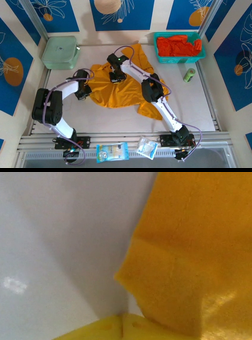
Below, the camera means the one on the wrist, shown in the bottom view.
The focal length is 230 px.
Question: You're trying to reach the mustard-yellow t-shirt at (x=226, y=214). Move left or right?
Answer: I'd say right.

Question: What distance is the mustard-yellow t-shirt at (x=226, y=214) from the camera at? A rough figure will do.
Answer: The depth is 8 centimeters.

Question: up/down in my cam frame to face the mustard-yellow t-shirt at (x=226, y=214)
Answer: Nudge it up.

